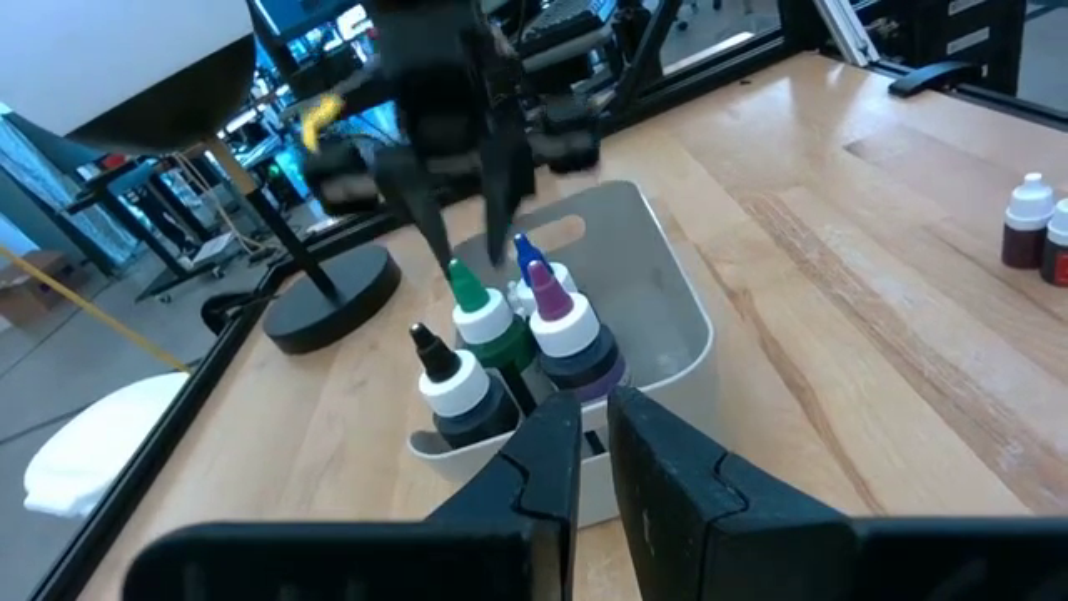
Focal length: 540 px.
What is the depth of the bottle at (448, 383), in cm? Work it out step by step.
Actual size ~ 2.8 cm
Edges: (423, 394), (483, 368)
Size in the image = sqrt((483 - 423)**2 + (394 - 368)**2) = 65 px
Distance = focal length * actual size / size in the image = 540 * 2.8 / 65 = 23.3 cm
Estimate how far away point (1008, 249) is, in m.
0.278
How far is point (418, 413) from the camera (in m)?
0.394
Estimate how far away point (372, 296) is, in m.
0.548
